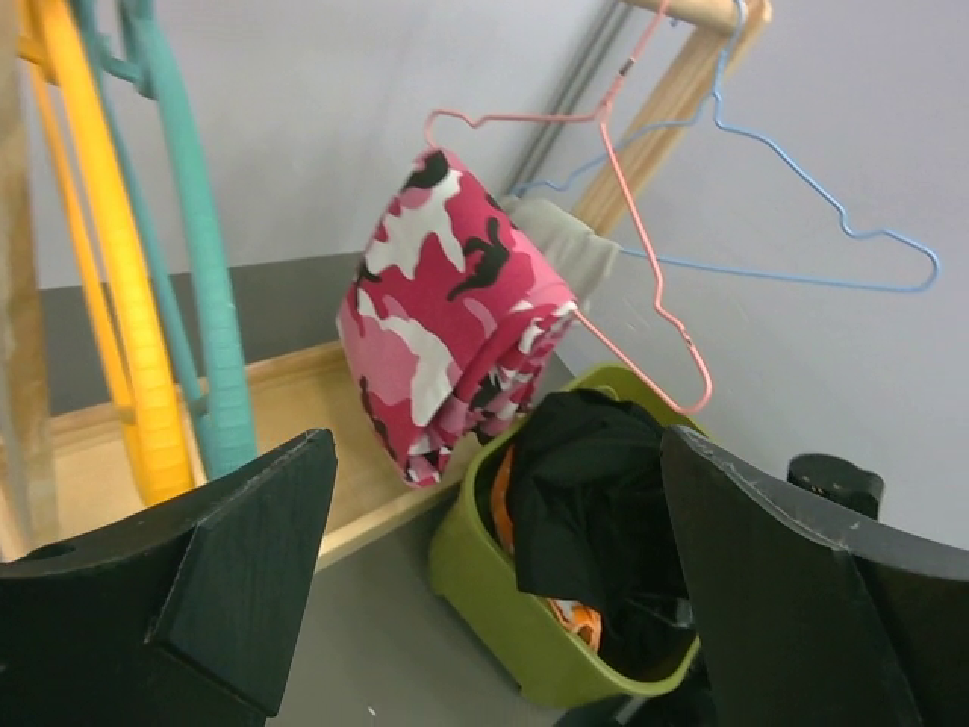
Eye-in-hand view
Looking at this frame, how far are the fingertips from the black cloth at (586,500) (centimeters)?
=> 42.5
